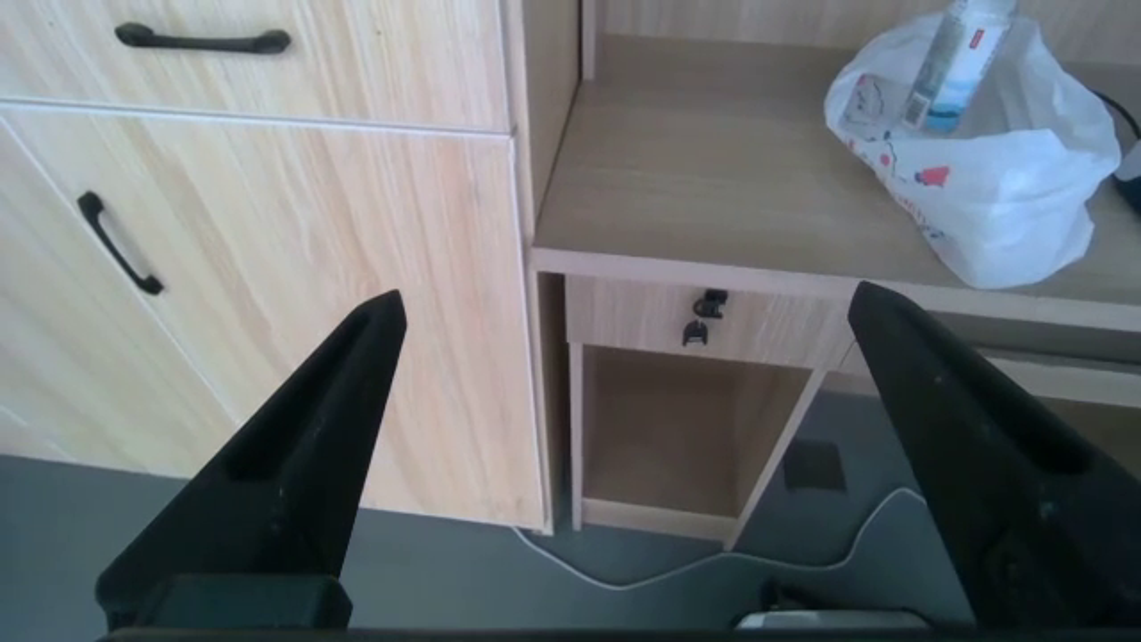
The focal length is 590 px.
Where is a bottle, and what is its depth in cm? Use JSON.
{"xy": [943, 65], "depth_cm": 52.7}
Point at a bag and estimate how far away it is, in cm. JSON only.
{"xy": [999, 170], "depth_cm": 44.1}
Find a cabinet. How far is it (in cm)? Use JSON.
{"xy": [268, 268], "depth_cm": 56.7}
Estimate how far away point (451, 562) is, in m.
0.979
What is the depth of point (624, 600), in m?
0.950
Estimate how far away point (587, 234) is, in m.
0.524
